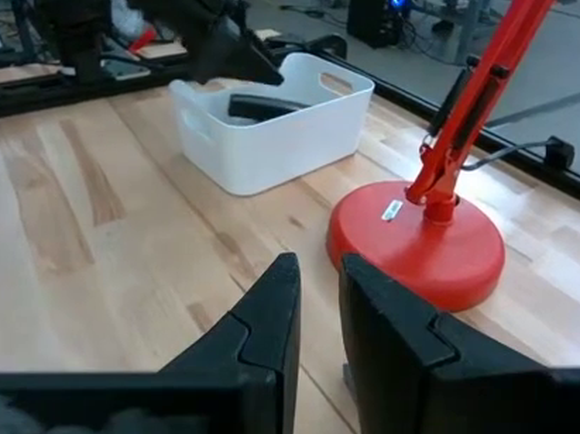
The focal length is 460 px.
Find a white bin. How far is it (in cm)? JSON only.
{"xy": [253, 155], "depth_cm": 43.3}
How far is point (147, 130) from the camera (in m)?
0.57
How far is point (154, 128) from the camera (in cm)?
57.3
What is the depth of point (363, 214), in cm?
40.1
